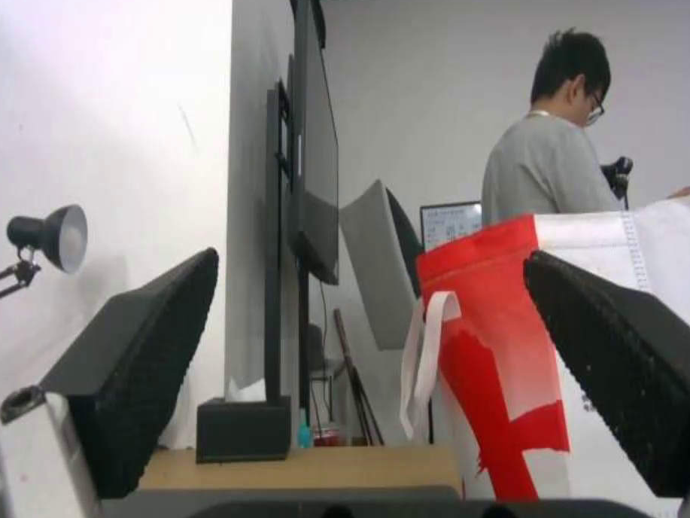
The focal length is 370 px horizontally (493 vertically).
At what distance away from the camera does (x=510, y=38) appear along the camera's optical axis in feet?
9.940

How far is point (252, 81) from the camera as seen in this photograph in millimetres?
1212

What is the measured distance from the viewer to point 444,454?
0.815 meters

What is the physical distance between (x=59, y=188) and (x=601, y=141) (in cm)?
334.6

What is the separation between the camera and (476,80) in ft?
9.945

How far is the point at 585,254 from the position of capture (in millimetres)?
308

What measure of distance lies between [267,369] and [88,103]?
0.796m

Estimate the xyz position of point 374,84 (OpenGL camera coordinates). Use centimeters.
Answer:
(25.9, 113.8, -318.6)

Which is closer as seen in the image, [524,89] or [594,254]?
[594,254]

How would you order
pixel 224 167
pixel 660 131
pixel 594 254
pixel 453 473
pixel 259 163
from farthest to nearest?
pixel 660 131, pixel 259 163, pixel 224 167, pixel 453 473, pixel 594 254

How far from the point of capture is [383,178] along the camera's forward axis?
10.142 feet

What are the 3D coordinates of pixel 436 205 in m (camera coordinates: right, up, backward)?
(0.737, 0.324, -2.949)

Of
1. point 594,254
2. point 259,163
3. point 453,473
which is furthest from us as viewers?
point 259,163

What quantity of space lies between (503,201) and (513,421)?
947 millimetres

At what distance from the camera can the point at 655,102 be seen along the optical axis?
2775mm

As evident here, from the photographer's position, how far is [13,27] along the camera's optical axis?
1118mm

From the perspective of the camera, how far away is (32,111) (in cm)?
108.1

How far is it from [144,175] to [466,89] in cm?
270.1

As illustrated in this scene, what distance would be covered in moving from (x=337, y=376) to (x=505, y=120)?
2019 mm

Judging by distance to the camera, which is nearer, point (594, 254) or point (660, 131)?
point (594, 254)

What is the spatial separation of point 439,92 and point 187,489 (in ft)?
9.762

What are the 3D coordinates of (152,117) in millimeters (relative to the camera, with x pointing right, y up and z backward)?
(-556, 308, -1047)
